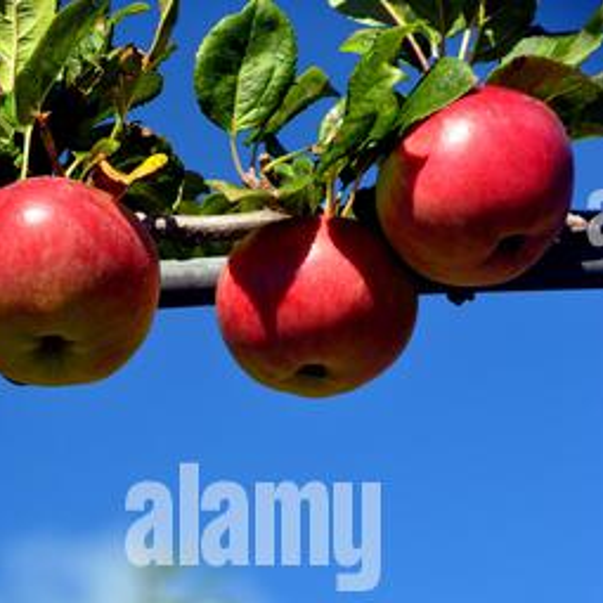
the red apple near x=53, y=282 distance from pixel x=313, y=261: 9.2 centimetres
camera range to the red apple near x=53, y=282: 92.3 centimetres
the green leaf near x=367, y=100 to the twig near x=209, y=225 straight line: 8.1 centimetres
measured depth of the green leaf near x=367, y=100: 89.5 centimetres
